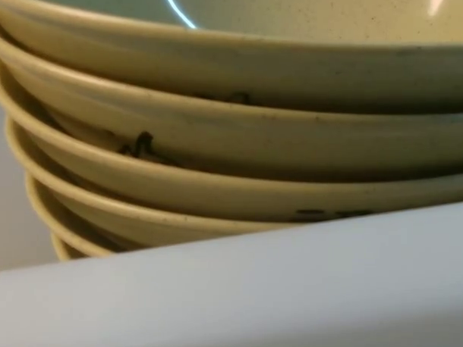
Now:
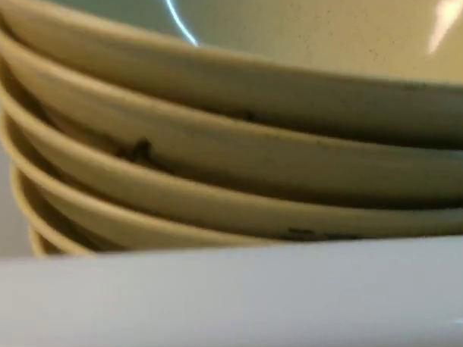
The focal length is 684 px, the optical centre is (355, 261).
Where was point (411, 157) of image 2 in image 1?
[413, 124]
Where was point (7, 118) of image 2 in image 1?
[13, 123]
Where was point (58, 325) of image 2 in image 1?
[70, 325]
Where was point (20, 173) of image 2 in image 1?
[32, 177]
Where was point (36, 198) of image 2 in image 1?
[51, 202]
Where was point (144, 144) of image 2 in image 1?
[145, 137]
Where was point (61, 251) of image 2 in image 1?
[82, 255]
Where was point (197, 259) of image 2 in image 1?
[203, 248]
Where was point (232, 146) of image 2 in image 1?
[231, 131]
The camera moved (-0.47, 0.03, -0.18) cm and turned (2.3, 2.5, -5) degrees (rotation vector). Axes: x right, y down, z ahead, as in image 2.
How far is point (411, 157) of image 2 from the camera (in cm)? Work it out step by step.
Match in image 1: (413, 124)
Lens distortion: small
With the camera's turn undone = (413, 124) rotated by (-2.3, -2.5, 5) degrees = (393, 157)
Disparity in x = 393 − 411 = -18 px
Pixels from centre = 393 − 355 = 38 px
Depth = (focal length × move right − pixels from centre × move ahead) / disparity = (684 × (-0.47) − 38 × (-0.18)) / (-18) = (-321.48 − (-6.84)) / (-18) = -314.64 / (-18) = 17.5 cm
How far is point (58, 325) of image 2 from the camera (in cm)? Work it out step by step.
Match in image 1: (70, 325)
Lens distortion: small
With the camera's turn undone = (70, 325) rotated by (-2.3, -2.5, 5) degrees = (27, 327)
Disparity in x = 27 − 58 = -31 px
Pixels from centre = 27 − 355 = -328 px
Depth = (focal length × move right − pixels from centre × move ahead) / disparity = (684 × (-0.47) − (-328) × (-0.18)) / (-31) = (-321.48 − 59.04) / (-31) = -380.52 / (-31) = 12.3 cm
